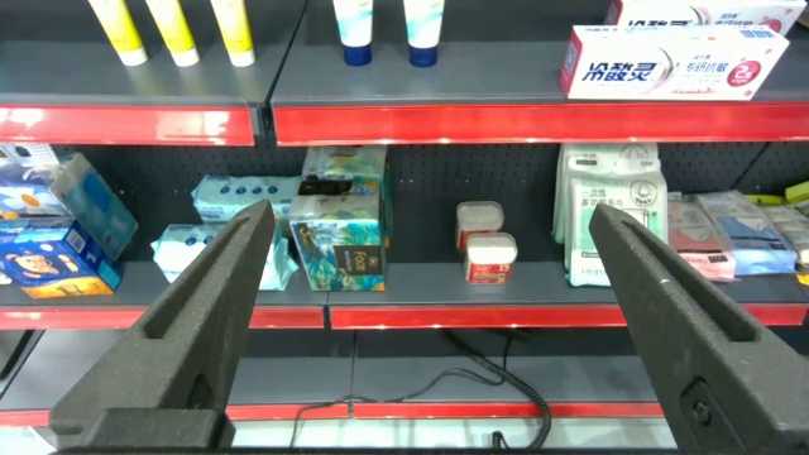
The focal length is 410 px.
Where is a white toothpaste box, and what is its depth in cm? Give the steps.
Position in the image: (700, 63)
Edge pixels: (674, 29), (674, 99)
Size in the image = 99 - 29 = 70 px
True size ~ 6.8 cm
Distance = focal length * true size / size in the image = 410 * 6.8 / 70 = 39.8 cm
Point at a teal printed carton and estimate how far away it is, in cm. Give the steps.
Position in the image: (333, 220)
Edge pixels: (296, 242), (381, 242)
Size in the image = 381 - 296 = 85 px
True size ~ 12.8 cm
Distance = focal length * true size / size in the image = 410 * 12.8 / 85 = 61.7 cm
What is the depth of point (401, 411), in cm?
96.2
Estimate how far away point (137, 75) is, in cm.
45.7
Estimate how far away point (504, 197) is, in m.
0.856
